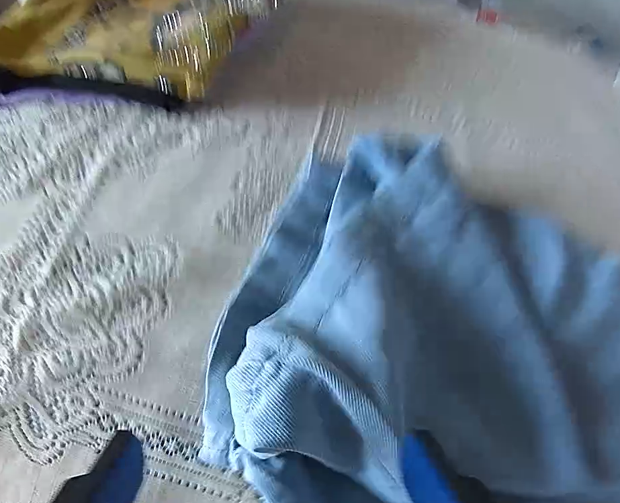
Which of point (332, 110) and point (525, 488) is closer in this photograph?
point (525, 488)

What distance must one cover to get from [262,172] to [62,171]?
0.137 metres

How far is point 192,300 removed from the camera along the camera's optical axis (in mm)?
201

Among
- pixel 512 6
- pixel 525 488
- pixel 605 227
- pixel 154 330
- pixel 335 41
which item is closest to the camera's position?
pixel 525 488

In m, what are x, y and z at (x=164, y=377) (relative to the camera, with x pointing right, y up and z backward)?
(-0.068, -0.058, -0.178)

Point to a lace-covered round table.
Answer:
(50, 294)

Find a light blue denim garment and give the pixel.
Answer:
[467, 327]

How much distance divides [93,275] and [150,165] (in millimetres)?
82

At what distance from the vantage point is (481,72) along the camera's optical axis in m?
0.339

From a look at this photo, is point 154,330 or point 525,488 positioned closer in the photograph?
point 525,488

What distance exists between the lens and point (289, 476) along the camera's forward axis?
0.409 feet

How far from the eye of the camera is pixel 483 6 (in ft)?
1.300

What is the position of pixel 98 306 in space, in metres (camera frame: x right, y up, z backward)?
(-0.110, -0.026, -0.194)

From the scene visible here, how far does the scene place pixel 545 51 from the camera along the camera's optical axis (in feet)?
1.307

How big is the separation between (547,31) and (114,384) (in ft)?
2.049

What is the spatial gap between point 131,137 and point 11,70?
0.127 meters

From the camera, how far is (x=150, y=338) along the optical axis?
0.619 feet

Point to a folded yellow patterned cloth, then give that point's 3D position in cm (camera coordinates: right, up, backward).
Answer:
(131,32), at (-12.2, 16.5, -25.1)

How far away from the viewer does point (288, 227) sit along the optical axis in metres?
0.207

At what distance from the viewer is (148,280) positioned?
20.5 centimetres
